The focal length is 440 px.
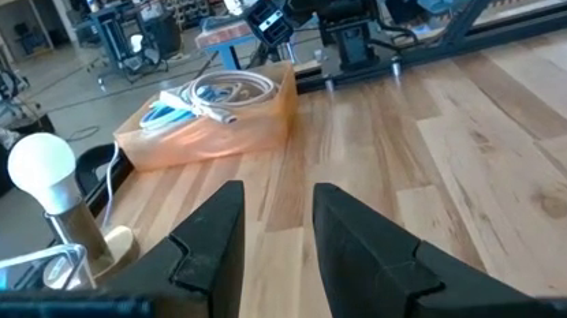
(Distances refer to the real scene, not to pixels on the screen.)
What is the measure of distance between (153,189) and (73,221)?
0.175m

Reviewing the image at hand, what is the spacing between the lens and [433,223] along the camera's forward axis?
38.0cm

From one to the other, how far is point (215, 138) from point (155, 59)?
4.442 m

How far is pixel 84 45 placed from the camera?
480.3cm

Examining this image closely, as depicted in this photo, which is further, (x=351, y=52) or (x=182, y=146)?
(x=351, y=52)

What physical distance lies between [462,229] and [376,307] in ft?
1.039

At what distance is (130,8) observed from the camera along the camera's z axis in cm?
447.9

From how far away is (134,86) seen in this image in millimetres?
4389

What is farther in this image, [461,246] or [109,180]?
[109,180]

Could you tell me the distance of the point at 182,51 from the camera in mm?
4832

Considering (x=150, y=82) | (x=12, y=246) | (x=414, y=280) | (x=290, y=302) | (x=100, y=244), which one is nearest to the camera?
(x=414, y=280)

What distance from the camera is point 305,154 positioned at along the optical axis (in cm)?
55.0

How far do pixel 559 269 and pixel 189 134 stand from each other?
450 mm

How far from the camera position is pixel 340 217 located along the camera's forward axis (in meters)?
0.088

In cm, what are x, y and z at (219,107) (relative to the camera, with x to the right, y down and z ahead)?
(-8.9, -7.1, 59.7)

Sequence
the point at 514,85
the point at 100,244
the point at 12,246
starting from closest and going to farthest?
the point at 100,244 < the point at 514,85 < the point at 12,246

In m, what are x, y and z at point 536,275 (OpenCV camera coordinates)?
(0.164, 0.076, 0.309)

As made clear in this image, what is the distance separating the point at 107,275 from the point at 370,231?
40.1 cm

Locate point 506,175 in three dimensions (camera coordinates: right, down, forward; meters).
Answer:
(0.194, 0.014, 0.407)

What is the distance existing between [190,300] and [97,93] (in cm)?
495.7

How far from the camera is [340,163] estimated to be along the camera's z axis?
509mm

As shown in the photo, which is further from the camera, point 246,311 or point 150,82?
point 150,82

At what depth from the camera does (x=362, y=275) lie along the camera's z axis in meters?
0.078
